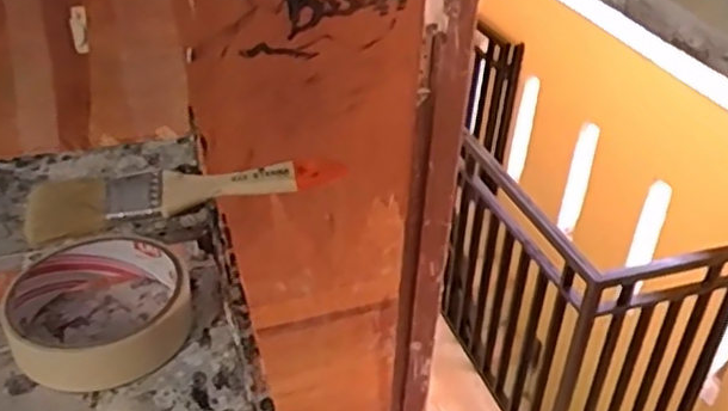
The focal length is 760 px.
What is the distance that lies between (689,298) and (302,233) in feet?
4.72

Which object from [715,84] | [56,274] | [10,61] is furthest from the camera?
[715,84]

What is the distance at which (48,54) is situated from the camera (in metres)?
0.95

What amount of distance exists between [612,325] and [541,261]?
27.8 centimetres

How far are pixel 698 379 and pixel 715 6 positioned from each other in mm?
2187

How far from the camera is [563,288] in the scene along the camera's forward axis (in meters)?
2.20

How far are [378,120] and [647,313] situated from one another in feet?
4.59

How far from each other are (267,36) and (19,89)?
0.33 meters

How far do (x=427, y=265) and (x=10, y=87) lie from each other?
0.80m

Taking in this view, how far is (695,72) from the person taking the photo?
205.4cm

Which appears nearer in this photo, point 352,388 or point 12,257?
point 12,257

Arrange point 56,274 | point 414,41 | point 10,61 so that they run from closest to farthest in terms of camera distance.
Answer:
1. point 56,274
2. point 10,61
3. point 414,41

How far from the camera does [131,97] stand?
102.0cm

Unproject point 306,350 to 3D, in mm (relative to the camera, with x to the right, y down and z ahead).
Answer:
(-109, 274, 1429)

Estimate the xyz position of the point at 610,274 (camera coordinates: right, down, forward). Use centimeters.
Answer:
(68.4, 19.0, 209.6)

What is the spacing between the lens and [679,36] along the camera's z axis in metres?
0.65

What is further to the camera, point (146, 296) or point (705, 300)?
point (705, 300)

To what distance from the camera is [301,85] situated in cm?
110.9

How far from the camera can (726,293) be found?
225.0cm

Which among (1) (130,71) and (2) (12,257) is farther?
(1) (130,71)

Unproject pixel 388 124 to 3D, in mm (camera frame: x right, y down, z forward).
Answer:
(39, -128, 1200)

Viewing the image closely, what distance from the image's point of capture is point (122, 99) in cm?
101.6

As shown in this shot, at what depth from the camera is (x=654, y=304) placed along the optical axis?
217.8 cm
